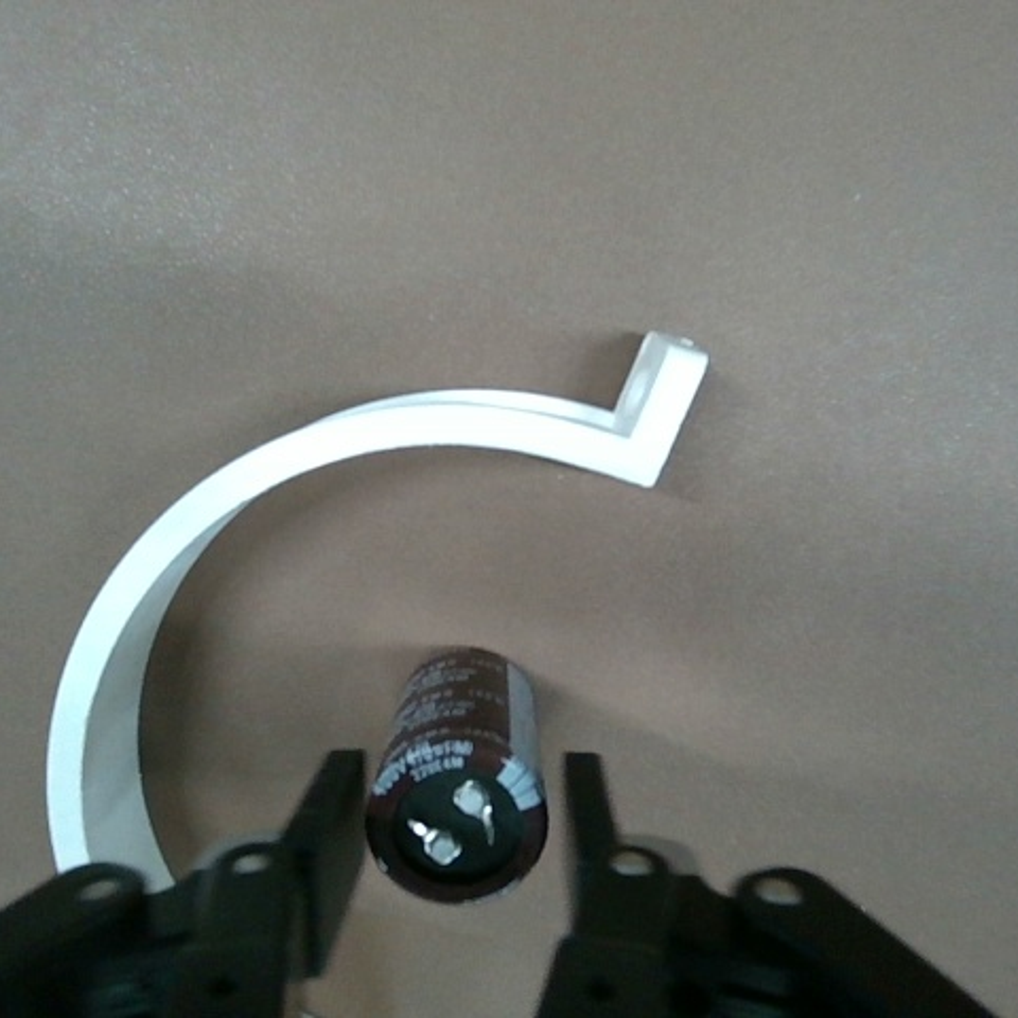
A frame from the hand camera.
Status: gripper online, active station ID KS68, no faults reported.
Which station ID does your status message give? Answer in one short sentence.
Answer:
The active station ID is KS68.
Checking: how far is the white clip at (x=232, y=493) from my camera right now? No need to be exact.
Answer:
14 cm
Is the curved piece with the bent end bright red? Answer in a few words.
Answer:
No, it's white.
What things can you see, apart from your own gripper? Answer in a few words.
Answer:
A capacitor and a curved white bracket.
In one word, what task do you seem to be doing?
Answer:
Grasping
